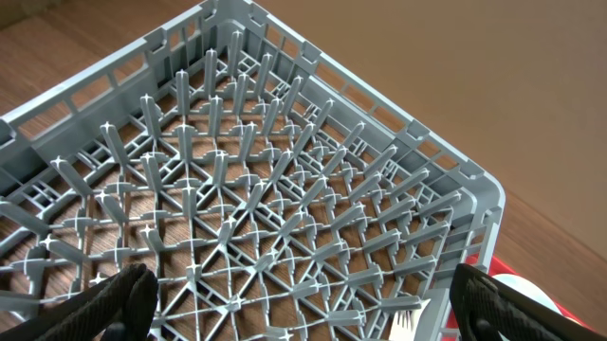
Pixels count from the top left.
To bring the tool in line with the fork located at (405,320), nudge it right.
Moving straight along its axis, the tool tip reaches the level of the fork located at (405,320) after 7.6in.
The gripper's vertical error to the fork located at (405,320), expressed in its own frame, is 10.5in down.
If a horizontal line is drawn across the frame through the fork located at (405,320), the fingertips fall above it.
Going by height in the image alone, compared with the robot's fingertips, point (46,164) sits higher.
